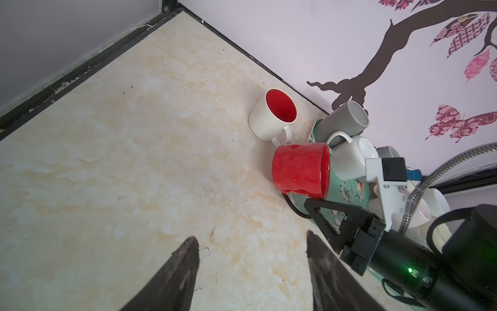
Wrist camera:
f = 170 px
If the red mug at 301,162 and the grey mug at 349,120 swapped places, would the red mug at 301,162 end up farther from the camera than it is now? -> Yes
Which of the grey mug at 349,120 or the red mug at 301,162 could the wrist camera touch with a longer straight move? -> The grey mug
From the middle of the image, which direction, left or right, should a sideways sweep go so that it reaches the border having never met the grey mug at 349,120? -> Left
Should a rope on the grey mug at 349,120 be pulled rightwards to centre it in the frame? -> No
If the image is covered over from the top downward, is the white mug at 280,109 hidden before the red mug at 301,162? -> Yes
